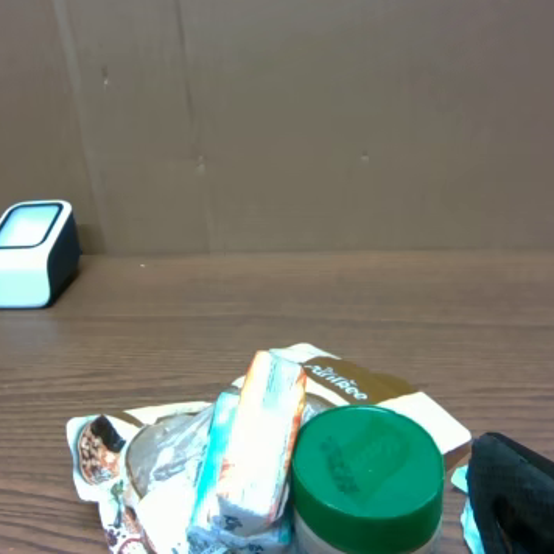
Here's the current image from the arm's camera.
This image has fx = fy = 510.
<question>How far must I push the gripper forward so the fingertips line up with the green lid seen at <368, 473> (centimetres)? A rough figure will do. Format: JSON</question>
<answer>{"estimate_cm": 8}</answer>
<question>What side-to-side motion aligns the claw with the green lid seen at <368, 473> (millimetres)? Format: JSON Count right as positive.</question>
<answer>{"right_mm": 58}</answer>
